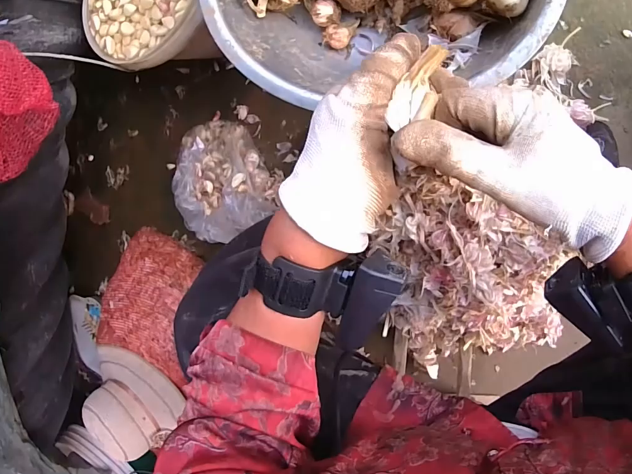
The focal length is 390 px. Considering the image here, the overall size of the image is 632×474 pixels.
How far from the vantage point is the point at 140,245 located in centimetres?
77.5

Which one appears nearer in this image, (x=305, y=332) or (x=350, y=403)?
(x=305, y=332)

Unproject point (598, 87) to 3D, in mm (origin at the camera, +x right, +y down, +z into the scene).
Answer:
(489, -280, 519)

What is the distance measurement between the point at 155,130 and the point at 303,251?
70.4 centimetres

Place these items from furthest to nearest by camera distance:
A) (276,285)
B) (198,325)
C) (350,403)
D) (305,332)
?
(350,403) > (198,325) > (305,332) > (276,285)

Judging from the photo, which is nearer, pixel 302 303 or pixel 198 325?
pixel 302 303

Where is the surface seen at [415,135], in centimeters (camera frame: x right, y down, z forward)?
(4.9, -5.1, 18.5)

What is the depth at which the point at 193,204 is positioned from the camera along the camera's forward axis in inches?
30.27

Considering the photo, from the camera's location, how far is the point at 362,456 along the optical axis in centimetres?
25.2

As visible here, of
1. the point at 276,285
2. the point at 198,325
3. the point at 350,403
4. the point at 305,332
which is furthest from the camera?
the point at 350,403

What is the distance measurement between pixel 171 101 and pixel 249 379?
0.685 meters

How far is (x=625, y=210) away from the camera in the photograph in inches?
6.15

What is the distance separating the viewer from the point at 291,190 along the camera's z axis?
0.728 feet

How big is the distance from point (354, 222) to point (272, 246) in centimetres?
5.4

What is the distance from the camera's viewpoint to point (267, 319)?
251mm

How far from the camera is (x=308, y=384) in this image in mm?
268

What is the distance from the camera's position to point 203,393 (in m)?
0.257

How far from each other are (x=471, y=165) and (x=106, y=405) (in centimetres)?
77.3

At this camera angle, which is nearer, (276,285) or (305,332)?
(276,285)

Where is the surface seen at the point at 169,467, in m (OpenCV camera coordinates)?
(-0.116, 0.166, 0.237)

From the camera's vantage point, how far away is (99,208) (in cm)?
89.8

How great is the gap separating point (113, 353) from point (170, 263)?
8.98 inches

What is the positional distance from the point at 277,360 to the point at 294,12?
0.339 meters
